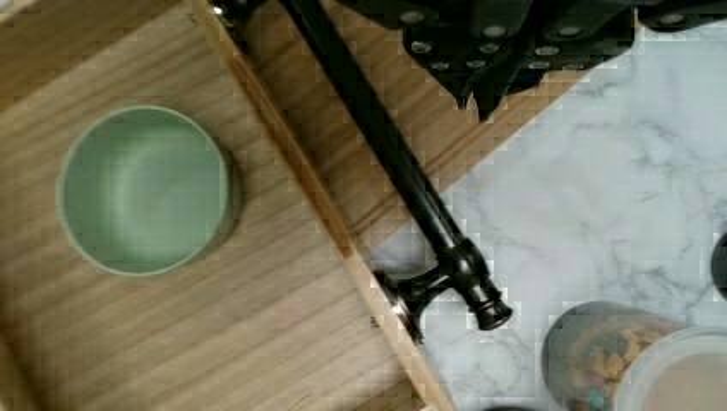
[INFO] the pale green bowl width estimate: 12.0 cm
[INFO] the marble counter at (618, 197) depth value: 41.8 cm
